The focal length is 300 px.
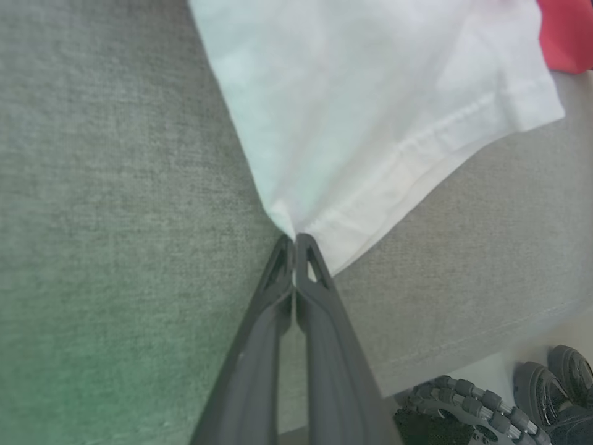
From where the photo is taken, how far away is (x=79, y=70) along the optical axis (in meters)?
0.075

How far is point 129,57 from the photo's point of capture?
8.1 centimetres

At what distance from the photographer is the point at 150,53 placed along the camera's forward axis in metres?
0.083

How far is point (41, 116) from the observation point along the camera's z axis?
0.070m

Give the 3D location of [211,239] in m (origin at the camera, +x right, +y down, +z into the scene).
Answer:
(-0.025, 0.005, 0.088)

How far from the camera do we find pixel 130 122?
0.262ft

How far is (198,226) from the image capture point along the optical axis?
8.6cm

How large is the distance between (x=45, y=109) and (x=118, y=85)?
0.73 inches

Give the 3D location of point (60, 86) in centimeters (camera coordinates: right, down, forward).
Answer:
(-5.9, -3.4, 7.3)

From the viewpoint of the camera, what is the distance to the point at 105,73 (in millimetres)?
78

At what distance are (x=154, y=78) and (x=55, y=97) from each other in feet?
0.081

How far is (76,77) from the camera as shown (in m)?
0.074

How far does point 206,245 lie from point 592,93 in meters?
0.328

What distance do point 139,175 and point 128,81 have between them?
26 mm

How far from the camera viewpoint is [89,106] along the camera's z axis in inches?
2.96

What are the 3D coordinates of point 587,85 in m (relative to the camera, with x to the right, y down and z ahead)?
(0.234, -0.110, 0.235)

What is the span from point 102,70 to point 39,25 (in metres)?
0.016
